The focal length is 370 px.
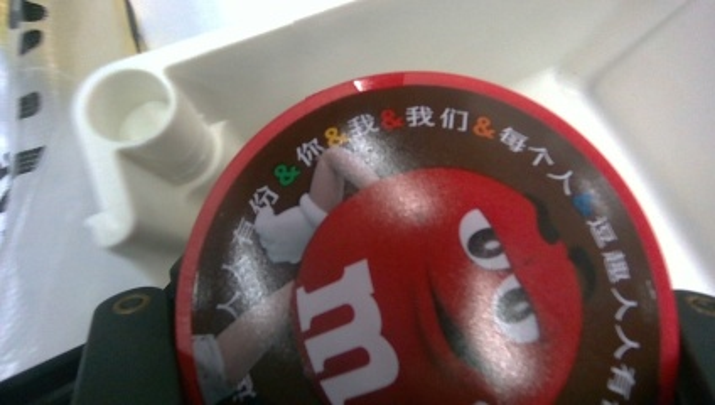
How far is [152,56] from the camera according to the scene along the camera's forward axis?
7.5cm

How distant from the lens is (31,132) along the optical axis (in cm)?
10.1

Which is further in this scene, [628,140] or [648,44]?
[628,140]

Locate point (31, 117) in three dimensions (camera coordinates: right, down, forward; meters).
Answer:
(-0.091, -0.024, 0.101)

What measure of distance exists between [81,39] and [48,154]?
37mm

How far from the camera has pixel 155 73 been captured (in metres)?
0.07

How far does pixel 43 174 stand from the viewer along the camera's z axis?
0.10 meters

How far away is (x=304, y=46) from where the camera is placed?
86 millimetres

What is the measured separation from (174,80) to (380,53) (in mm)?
53

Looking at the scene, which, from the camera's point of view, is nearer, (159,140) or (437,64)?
(159,140)

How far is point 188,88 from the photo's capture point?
0.08 metres

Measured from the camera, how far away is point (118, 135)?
7.3cm

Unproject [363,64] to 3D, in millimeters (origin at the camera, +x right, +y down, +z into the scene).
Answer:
(2, -39, 103)

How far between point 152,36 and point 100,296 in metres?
0.11

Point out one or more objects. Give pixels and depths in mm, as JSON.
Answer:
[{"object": "round post", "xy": [155, 127], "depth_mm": 73}, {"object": "bin", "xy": [523, 51], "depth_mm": 141}]

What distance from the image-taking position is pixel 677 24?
0.433ft

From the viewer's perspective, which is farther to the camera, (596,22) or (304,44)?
(596,22)

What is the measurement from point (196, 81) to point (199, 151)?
0.02 metres
